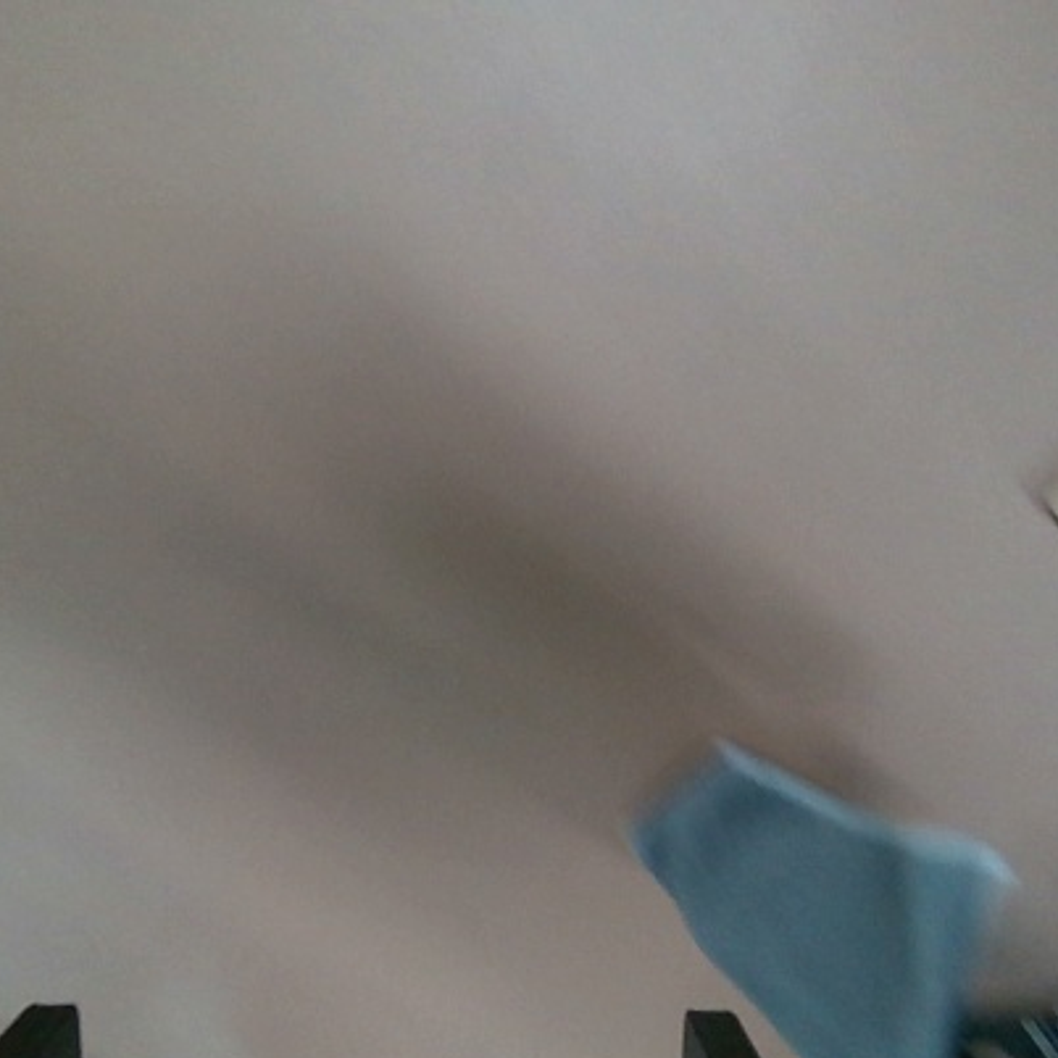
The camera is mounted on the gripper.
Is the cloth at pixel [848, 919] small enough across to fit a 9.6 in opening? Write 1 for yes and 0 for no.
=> 1
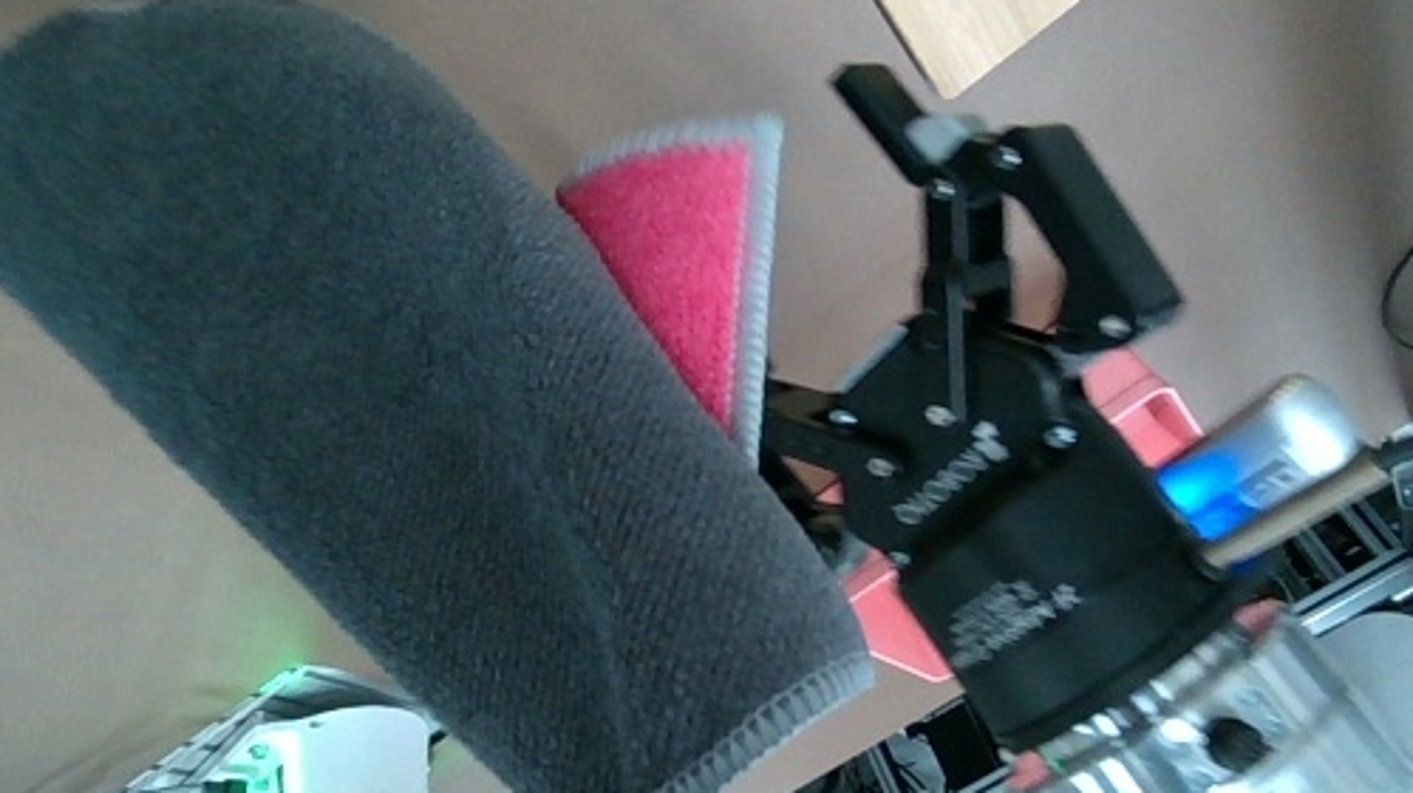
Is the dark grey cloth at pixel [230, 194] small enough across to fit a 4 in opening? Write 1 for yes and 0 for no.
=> 1
